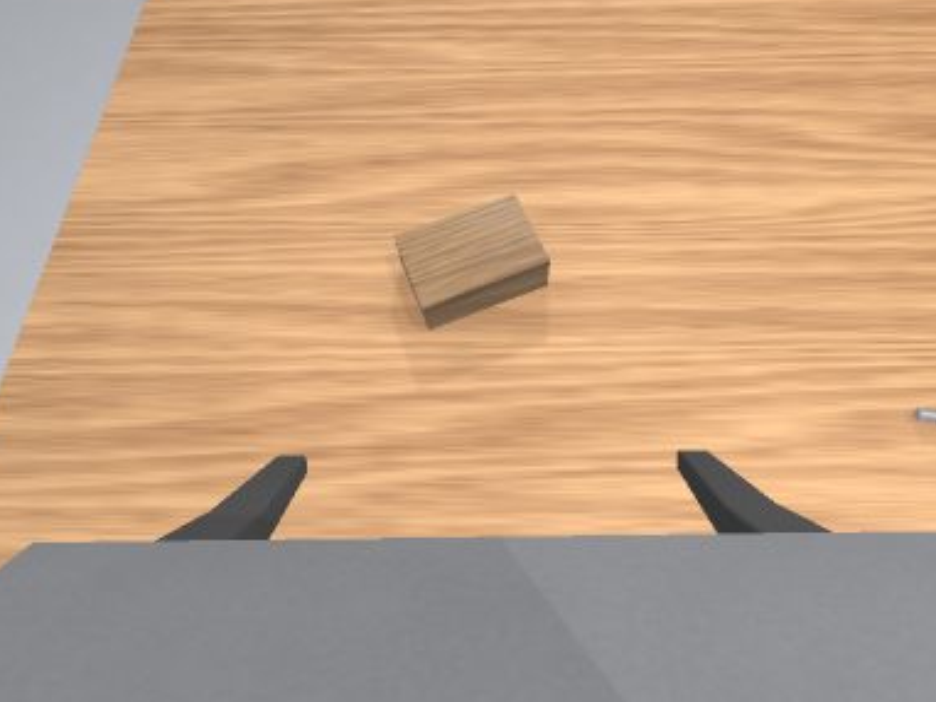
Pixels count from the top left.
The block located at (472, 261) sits 21.8 centimetres from the gripper's fingertips.
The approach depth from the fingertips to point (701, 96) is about 32.5 centimetres.
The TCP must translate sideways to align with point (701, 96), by 14.5 centimetres right.
